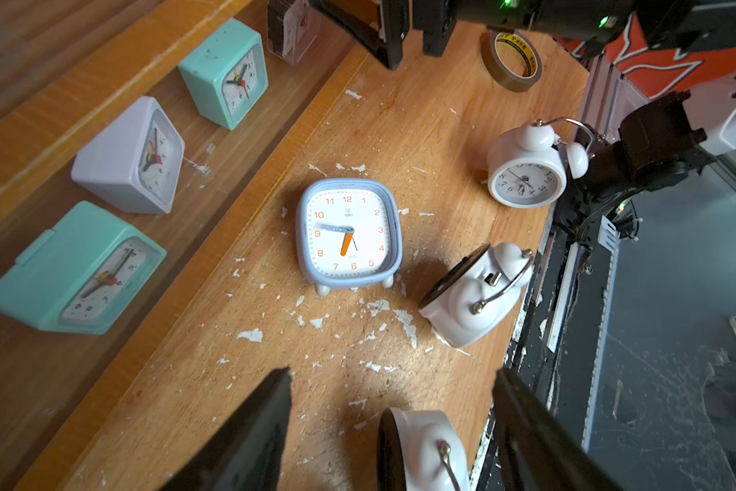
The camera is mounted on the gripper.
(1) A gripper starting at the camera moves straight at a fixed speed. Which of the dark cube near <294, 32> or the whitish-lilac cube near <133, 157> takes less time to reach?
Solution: the whitish-lilac cube
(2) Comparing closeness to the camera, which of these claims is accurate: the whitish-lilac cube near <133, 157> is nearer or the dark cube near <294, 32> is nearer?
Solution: the whitish-lilac cube is nearer
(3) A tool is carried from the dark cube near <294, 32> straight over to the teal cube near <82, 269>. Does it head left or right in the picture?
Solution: left
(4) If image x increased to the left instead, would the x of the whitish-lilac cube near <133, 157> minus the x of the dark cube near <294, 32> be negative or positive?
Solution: positive
